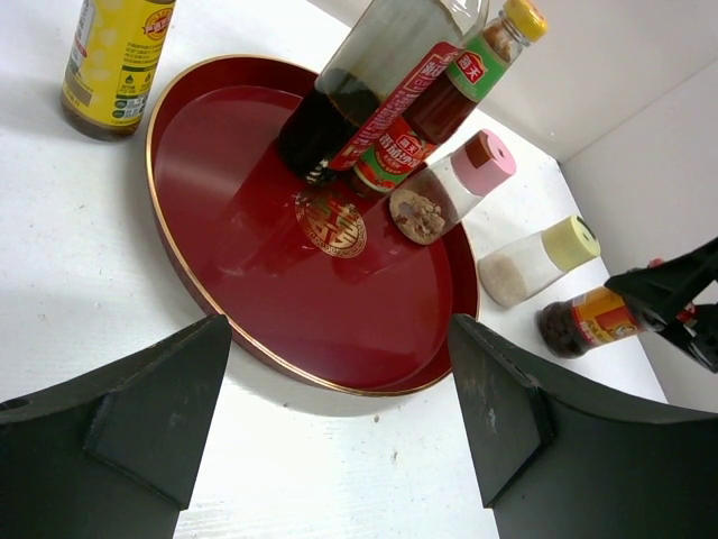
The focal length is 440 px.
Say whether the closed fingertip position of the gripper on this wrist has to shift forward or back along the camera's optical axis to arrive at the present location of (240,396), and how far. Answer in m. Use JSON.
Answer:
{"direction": "forward", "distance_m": 0.101}

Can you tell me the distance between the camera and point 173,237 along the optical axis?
0.27 metres

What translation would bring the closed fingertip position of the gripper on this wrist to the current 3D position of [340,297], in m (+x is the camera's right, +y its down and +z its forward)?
(-0.003, -0.001, 0.180)

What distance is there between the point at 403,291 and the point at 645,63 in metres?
0.65

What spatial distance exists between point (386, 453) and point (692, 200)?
2.361ft

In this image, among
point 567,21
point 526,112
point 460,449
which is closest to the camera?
point 460,449

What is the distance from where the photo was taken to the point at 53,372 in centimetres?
20.1

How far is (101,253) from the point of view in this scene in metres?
0.24

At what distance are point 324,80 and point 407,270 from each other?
17.2 centimetres

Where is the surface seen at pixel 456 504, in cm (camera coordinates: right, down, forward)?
(7.5, 16.3, 31.0)

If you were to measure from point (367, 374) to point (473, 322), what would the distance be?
7.44 inches

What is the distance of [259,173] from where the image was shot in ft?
1.10

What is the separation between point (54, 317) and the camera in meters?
0.21

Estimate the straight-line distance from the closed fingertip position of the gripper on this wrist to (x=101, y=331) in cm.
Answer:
14.2

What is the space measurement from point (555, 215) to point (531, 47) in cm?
25.8

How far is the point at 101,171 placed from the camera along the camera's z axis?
0.26 meters

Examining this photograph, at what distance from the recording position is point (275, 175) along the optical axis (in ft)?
1.13

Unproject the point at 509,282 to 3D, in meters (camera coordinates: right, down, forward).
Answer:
(0.164, 0.007, 0.449)

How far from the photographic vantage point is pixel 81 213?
24.2cm

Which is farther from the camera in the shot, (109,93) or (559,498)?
(109,93)

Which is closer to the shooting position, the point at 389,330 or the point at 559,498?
the point at 559,498

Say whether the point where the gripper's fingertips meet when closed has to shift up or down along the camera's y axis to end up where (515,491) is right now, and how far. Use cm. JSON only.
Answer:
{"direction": "down", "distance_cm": 2.8}

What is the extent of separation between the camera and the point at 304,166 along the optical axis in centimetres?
34.8

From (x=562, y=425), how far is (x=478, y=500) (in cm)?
30.0

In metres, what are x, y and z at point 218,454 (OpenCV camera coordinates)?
(-0.070, 0.094, 0.229)

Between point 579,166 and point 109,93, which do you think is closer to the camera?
point 109,93

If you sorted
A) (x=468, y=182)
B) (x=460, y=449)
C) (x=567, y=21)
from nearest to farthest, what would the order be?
1. (x=460, y=449)
2. (x=468, y=182)
3. (x=567, y=21)
